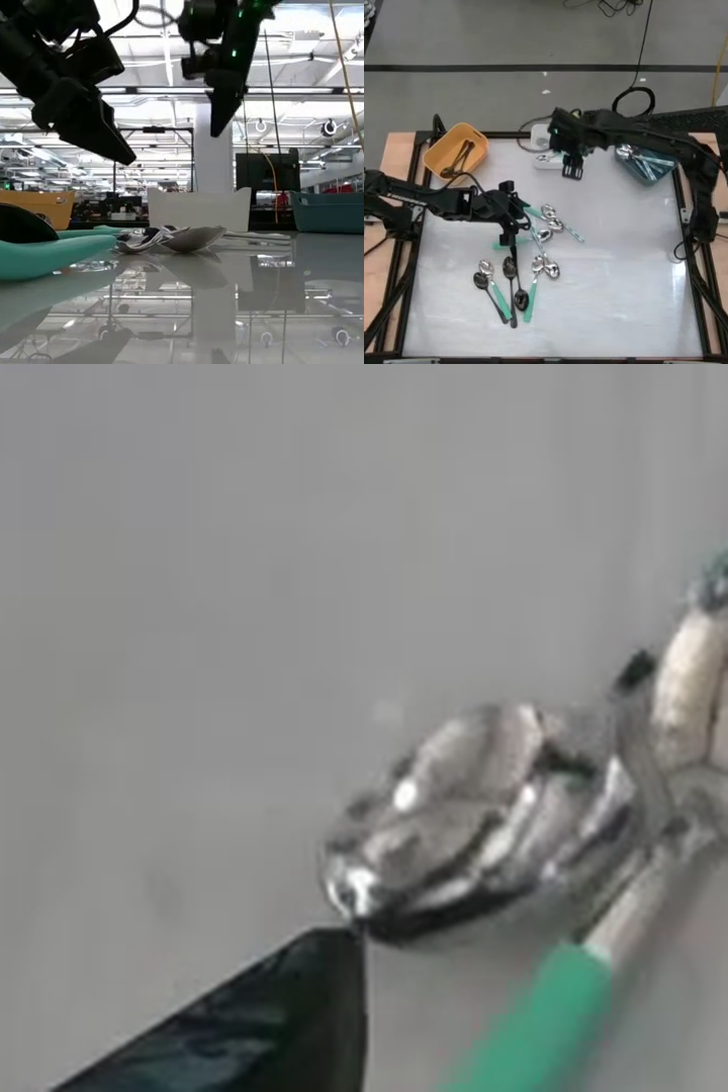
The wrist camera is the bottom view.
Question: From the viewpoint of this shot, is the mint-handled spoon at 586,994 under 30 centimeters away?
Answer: Yep.

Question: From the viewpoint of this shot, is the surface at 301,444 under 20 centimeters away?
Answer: Nope.

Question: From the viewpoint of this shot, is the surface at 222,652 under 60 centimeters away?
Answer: Yep.

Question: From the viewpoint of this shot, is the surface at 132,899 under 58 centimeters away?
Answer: Yep.

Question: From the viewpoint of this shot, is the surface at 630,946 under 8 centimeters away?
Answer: Nope.

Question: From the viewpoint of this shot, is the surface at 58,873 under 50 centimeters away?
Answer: Yep.

